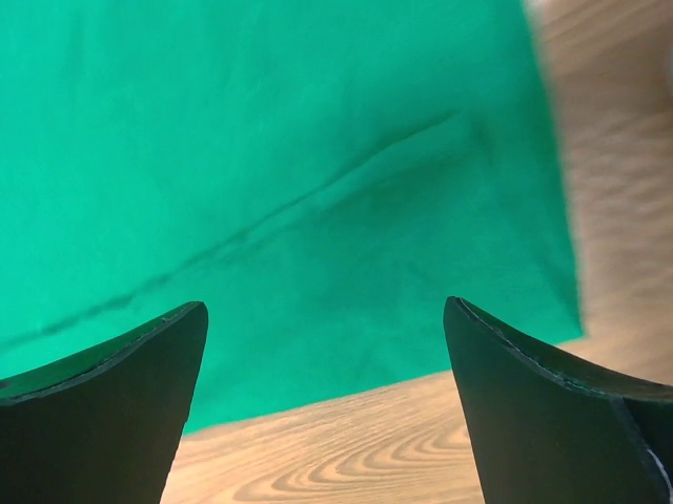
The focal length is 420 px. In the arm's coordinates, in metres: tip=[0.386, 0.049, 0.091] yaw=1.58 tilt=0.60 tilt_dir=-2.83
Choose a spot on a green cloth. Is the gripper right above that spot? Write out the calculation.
Green cloth: at (313, 168)
Where the gripper would land: (353, 256)
Error right in the picture ≈ -0.018 m
Error up in the picture ≈ 0.043 m
Picture right, in the arm's axes = (cos(yaw), sin(yaw)) = (cos(1.58), sin(1.58)) = (-0.009, 1.000)
Picture up, in the arm's axes = (-sin(yaw), cos(yaw)) = (-1.000, -0.009)
Move = error right × picture right + error up × picture up = -0.018 × (-0.009, 1.000) + 0.043 × (-1.000, -0.009) = (-0.043, -0.018) m
Goal = tip + move = (0.386, 0.049) + (-0.043, -0.018) = (0.343, 0.031) m
Length of the move = √((-0.043)² + (-0.018)²) = 0.047 m
Lined up (within 0.02 m)? 0.047 ≥ 0.02, so no
